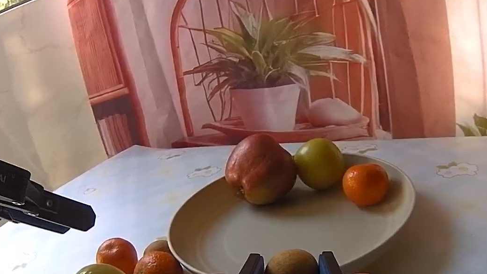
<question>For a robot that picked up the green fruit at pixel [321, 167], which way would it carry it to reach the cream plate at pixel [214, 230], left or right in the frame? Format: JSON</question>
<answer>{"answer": "left"}</answer>
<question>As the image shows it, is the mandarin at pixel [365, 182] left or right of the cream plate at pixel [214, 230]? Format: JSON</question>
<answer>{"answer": "right"}</answer>
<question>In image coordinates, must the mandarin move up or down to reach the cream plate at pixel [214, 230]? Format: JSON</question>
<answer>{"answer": "down"}</answer>
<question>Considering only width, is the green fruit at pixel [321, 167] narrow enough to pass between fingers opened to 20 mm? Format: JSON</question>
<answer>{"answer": false}</answer>
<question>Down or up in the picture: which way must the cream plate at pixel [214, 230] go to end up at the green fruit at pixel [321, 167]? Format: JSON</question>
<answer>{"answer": "up"}</answer>
